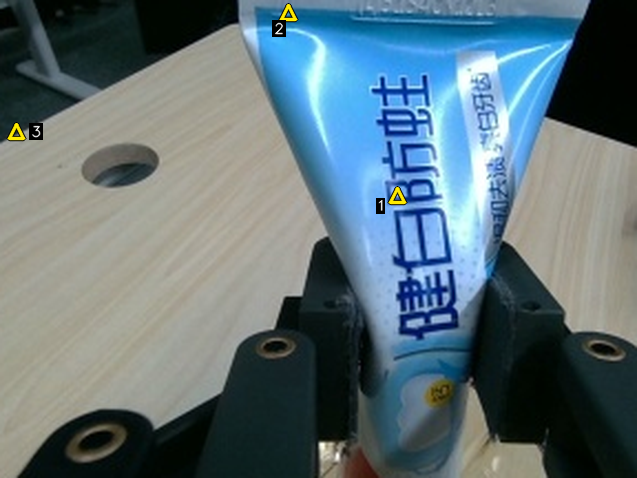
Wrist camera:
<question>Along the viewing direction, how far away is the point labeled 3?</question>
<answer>57.6 inches</answer>
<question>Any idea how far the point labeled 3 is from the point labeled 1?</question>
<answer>65.3 inches</answer>
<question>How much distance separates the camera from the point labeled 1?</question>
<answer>3.3 inches</answer>
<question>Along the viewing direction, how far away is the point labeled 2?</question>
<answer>3.4 inches</answer>
